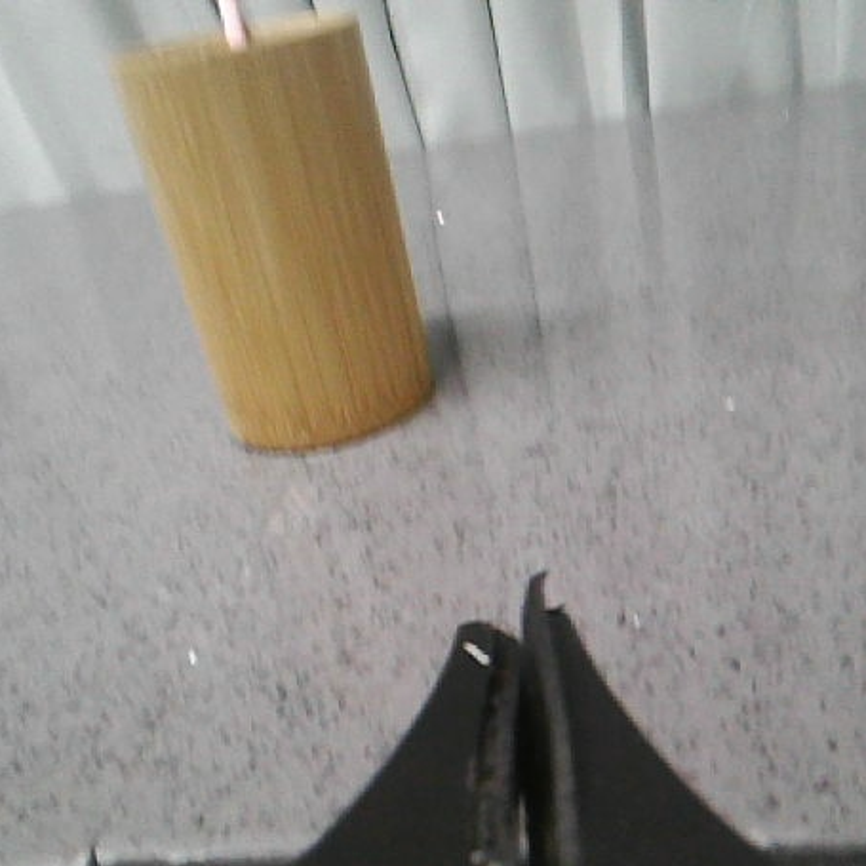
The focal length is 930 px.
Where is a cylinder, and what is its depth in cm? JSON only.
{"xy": [282, 231], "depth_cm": 29.6}
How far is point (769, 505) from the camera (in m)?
0.261
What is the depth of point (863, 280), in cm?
38.7
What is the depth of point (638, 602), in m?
0.236
